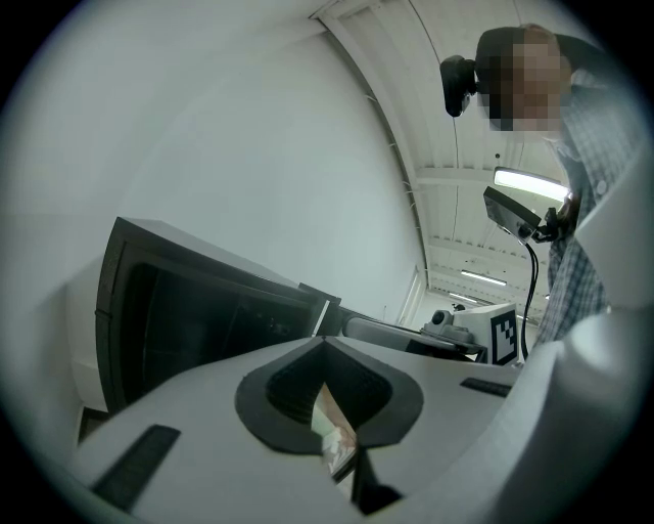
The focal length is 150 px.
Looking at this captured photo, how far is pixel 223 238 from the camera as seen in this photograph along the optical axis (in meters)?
0.54

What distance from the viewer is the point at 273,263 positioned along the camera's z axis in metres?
0.73

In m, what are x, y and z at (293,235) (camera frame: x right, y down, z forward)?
(-0.180, -0.137, 0.790)

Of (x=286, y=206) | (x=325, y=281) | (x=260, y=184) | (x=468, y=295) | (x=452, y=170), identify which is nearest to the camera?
(x=260, y=184)

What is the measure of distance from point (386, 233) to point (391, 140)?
1.03 metres

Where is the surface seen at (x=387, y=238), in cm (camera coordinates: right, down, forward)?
(66.0, -25.6, 163.6)

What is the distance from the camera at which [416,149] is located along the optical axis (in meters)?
1.44

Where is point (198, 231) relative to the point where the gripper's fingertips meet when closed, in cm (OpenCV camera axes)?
(-48.1, -16.4, 35.3)

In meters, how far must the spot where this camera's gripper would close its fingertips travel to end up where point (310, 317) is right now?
0.22

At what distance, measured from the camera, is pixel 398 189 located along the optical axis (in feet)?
5.40

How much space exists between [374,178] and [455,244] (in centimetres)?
244.2

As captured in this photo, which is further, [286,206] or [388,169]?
[388,169]

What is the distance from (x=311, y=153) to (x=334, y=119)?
1.170 feet

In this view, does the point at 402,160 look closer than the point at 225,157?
No

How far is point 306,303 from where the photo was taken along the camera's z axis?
304mm

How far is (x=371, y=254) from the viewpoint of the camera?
1437 millimetres

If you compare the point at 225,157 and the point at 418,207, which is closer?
the point at 225,157

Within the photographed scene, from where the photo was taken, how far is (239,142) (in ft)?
1.57

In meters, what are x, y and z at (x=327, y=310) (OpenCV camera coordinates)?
(-0.001, 0.100, 0.310)

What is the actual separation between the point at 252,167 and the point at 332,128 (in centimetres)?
61.5

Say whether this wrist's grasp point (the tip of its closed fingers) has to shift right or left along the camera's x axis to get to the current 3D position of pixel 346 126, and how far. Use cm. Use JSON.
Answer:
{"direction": "right", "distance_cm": 12.3}

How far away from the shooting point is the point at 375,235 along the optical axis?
142.8 cm

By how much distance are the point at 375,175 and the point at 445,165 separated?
42.93 inches

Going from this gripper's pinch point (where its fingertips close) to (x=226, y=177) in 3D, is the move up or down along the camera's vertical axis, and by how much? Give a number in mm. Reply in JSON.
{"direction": "up", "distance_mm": 378}

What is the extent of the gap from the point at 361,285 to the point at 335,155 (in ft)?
3.55

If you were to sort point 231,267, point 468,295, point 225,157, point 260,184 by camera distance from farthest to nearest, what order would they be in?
point 468,295 > point 260,184 > point 225,157 > point 231,267

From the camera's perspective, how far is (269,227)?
678 mm
